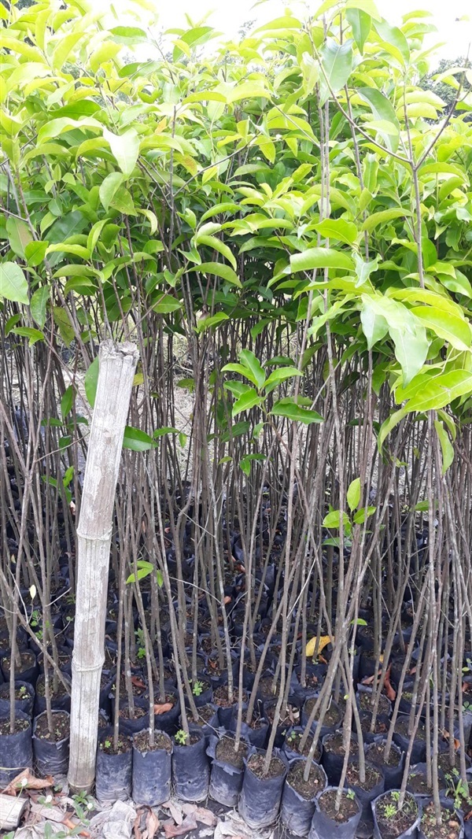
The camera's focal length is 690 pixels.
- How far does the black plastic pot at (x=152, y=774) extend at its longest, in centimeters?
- I'd guess 16.6 centimeters.
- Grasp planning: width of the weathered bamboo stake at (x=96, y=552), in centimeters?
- Just about 5.8 centimeters.
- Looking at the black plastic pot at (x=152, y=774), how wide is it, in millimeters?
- Close to 85 millimeters.
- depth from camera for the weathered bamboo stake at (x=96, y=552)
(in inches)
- Its depth is about 51.8 inches.
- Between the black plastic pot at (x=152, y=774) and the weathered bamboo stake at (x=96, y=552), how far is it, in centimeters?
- 56.4 centimeters
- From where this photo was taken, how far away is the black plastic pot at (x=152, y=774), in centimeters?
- 151.0 centimeters.
